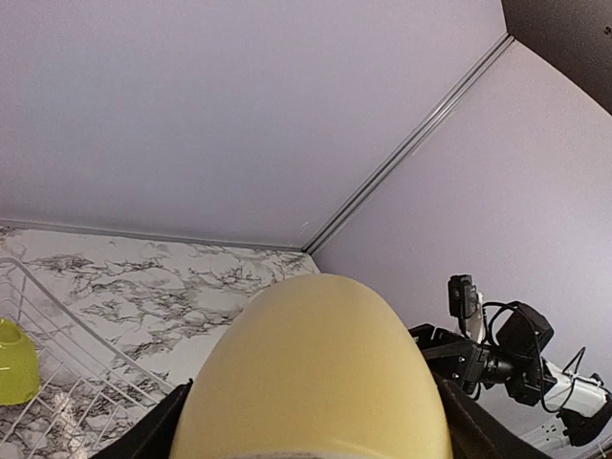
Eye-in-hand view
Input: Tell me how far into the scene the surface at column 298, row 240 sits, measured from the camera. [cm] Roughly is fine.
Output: 100 cm.
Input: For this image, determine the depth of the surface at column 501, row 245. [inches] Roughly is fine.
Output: 29 in.
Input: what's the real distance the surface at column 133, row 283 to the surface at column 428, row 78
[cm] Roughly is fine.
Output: 81 cm.
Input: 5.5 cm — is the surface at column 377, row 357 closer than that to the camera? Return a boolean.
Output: False
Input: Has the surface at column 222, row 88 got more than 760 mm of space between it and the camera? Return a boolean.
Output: False
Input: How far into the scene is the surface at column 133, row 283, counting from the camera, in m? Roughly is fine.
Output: 0.50 m.
